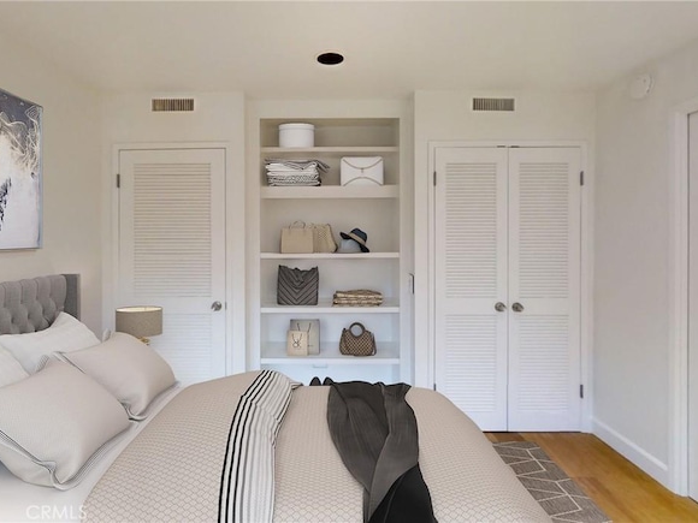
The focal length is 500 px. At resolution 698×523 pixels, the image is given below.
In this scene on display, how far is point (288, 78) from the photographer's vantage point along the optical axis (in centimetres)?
312

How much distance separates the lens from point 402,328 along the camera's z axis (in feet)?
11.8

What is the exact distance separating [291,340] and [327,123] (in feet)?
5.41

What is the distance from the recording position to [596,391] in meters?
3.40

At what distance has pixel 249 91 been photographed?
3.39 m

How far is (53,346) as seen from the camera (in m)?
2.00

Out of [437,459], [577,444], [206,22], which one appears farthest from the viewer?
[577,444]

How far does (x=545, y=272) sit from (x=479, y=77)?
4.46ft

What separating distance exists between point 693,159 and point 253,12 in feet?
7.39

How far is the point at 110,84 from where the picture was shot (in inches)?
127

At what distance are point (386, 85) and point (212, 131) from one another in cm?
121

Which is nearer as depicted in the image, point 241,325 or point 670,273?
point 670,273

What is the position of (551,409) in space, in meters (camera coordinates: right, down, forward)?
(1.40, 1.02, 3.43)

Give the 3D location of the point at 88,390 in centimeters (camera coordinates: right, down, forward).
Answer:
(-87, 43, 170)

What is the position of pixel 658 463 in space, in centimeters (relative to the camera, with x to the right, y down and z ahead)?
(170, 111, 272)

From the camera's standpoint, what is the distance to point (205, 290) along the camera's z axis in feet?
11.3

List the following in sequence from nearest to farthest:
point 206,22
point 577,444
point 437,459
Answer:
point 437,459 → point 206,22 → point 577,444

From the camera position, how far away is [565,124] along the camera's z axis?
339cm

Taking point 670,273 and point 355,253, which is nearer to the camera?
point 670,273

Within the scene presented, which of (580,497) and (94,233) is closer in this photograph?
(580,497)

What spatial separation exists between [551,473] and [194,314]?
244 centimetres

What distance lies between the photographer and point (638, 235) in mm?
2905

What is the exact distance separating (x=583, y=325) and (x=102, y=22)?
3.31 meters
